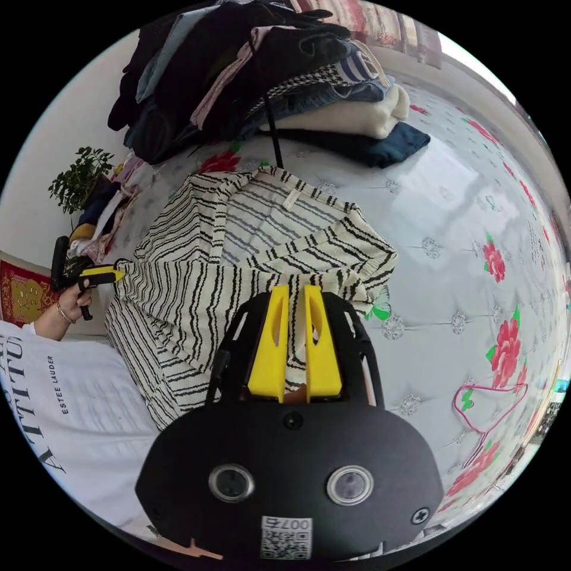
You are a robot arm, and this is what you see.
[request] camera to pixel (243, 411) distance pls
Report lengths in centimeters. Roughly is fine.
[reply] 5 centimeters.
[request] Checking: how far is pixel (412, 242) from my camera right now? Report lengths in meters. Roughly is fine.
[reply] 0.20 meters.
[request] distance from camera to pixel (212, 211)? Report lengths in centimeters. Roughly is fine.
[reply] 27 centimeters.
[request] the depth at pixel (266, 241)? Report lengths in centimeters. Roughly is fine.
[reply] 24 centimeters.
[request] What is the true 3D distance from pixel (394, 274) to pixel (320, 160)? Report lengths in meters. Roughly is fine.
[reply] 0.25 meters.
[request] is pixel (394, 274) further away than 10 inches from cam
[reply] No.
